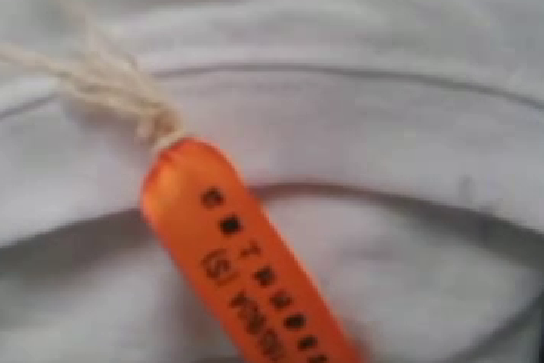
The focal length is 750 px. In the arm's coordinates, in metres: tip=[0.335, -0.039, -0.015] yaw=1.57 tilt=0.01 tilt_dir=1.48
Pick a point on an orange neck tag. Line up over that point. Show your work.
Orange neck tag: at (245, 268)
Spot straight below the gripper: (252, 341)
Offset right in the picture ≈ -0.002 m
Offset up in the picture ≈ 0.021 m
Picture right, in the arm's axes = (cos(yaw), sin(yaw)) = (cos(1.57), sin(1.57)) = (0.001, 1.000)
Picture up, in the arm's axes = (-sin(yaw), cos(yaw)) = (-1.000, 0.001)
Move = offset right * picture right + offset up * picture up = -0.002 * (0.001, 1.000) + 0.021 * (-1.000, 0.001) = (-0.021, -0.002) m
Target = tip + move = (0.335, -0.039) + (-0.021, -0.002) = (0.314, -0.041) m
Distance to move = sqrt((-0.021)^2 + (-0.002)^2) = 0.021 m
Lined up before moving (within 0.02 m)? 0.021 >= 0.02, so no
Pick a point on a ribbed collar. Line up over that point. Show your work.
Ribbed collar: at (368, 120)
Spot straight below the gripper: (252, 341)
Offset right in the picture ≈ 0.016 m
Offset up in the picture ≈ 0.036 m
Picture right, in the arm's axes = (cos(yaw), sin(yaw)) = (cos(1.57), sin(1.57)) = (0.001, 1.000)
Picture up, in the arm's axes = (-sin(yaw), cos(yaw)) = (-1.000, 0.001)
Move = offset right * picture right + offset up * picture up = 0.016 * (0.001, 1.000) + 0.036 * (-1.000, 0.001) = (-0.036, 0.016) m
Target = tip + move = (0.335, -0.039) + (-0.036, 0.016) = (0.299, -0.023) m
Distance to move = sqrt((-0.036)^2 + 0.016^2) = 0.039 m
Lined up before moving (within 0.02 m)? 0.039 >= 0.02, so no
